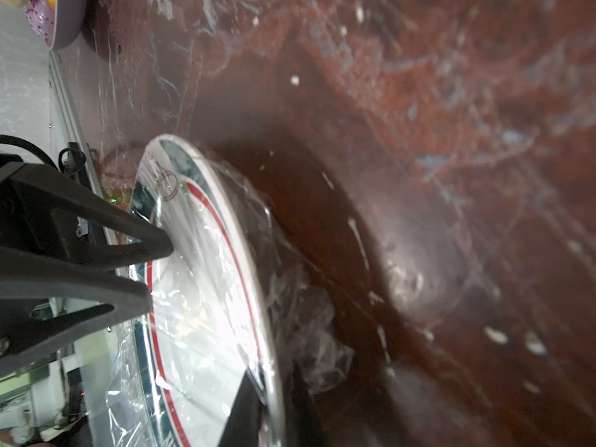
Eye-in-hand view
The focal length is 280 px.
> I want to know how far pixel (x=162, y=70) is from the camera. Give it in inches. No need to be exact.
Roughly 6 inches.
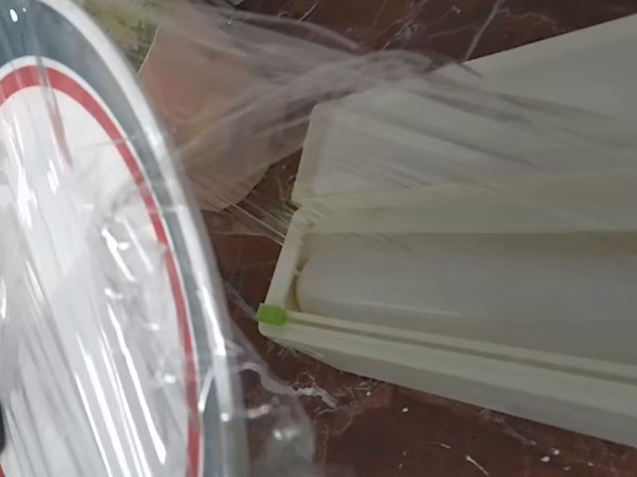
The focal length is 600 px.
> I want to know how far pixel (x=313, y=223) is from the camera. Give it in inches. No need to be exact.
Roughly 18 inches.
